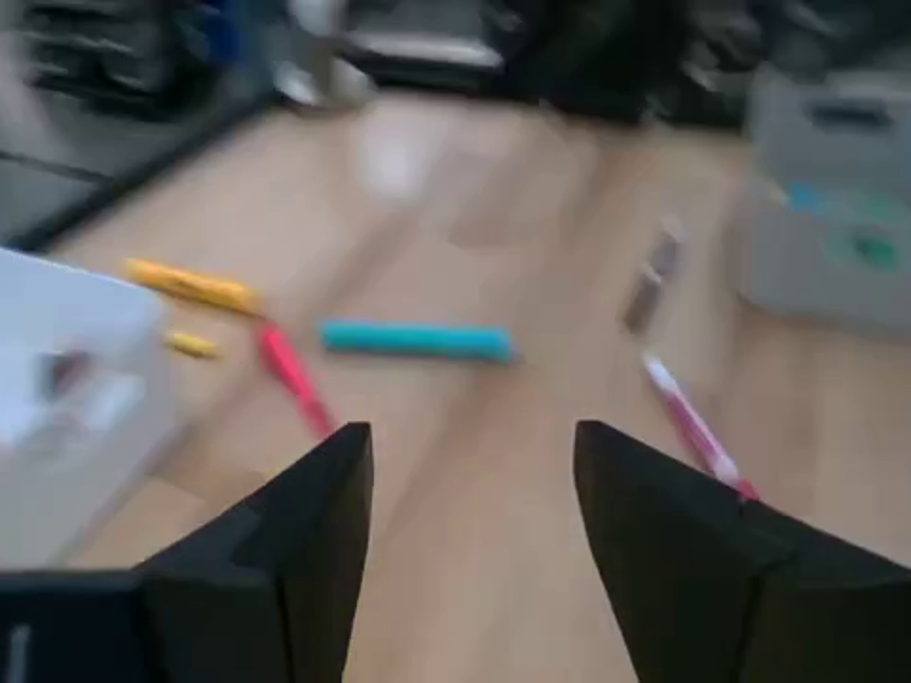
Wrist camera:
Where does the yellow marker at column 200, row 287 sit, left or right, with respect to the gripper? left
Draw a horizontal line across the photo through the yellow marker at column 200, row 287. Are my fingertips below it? yes
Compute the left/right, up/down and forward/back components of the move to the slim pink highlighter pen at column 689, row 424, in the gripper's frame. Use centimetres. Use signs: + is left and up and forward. (-13.5, -9.8, 20.5)
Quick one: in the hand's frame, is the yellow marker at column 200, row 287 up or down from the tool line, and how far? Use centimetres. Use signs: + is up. -5.4
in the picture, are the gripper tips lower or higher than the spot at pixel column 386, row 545 higher
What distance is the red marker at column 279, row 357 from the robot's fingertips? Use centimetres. 29.4
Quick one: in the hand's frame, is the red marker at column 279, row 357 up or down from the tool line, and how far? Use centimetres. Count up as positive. -8.2
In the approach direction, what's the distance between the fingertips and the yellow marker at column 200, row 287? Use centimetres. 33.1
